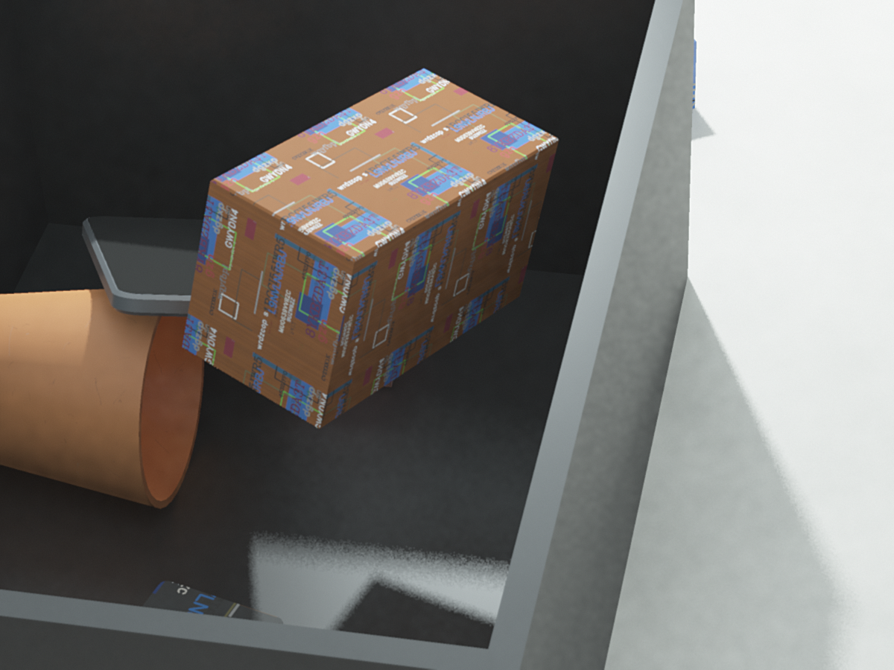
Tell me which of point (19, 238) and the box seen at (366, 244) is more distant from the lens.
Point (19, 238), by depth.
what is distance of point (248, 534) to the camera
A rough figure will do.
Looks like 1078 mm.
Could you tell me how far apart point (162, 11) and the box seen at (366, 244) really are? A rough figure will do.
260 mm
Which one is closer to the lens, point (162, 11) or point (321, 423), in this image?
Point (321, 423) is nearer.
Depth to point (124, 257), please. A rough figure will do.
Looks like 1072 mm.
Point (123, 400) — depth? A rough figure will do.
Depth: 1035 mm.
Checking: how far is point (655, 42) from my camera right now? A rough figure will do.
Looks like 1035 mm.
